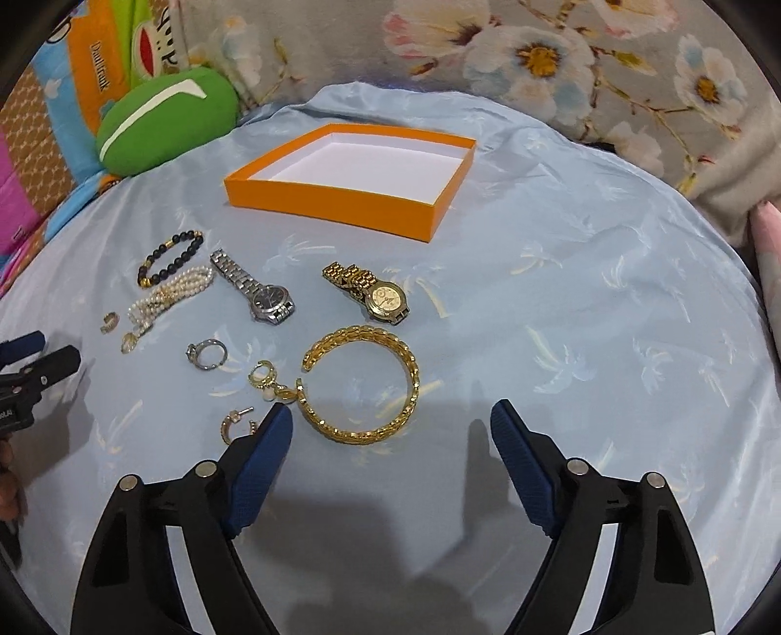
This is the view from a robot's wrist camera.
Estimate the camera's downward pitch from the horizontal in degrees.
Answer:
Roughly 49 deg
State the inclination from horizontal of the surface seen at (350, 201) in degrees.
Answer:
Roughly 90 deg
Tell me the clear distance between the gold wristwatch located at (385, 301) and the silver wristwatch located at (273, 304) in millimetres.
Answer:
Roughly 26 millimeters
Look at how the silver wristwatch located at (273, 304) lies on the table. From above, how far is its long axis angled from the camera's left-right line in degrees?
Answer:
Roughly 36 deg
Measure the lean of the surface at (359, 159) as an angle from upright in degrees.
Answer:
Roughly 88 deg
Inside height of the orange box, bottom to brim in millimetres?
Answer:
Roughly 28 millimeters
